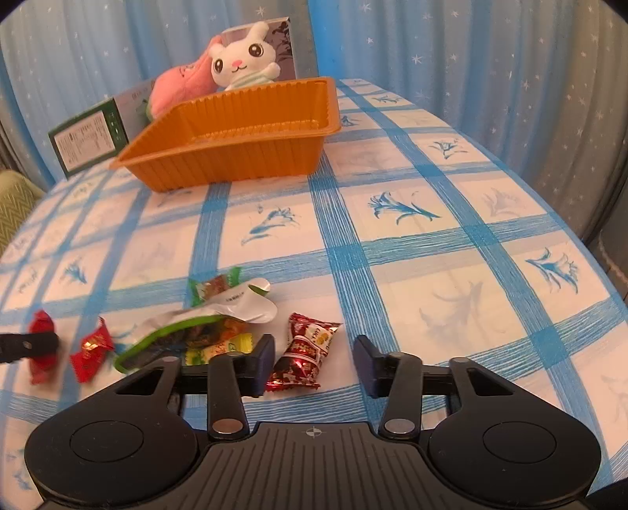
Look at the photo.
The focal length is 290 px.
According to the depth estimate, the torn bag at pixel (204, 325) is 17cm from the camera.
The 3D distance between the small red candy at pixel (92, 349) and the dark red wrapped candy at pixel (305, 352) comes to 16cm.
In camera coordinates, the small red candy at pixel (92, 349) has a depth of 17cm.
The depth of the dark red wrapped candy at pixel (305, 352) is 15cm.
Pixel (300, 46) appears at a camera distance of 59cm.
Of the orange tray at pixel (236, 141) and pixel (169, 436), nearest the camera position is pixel (169, 436).
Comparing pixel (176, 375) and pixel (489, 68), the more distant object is pixel (489, 68).
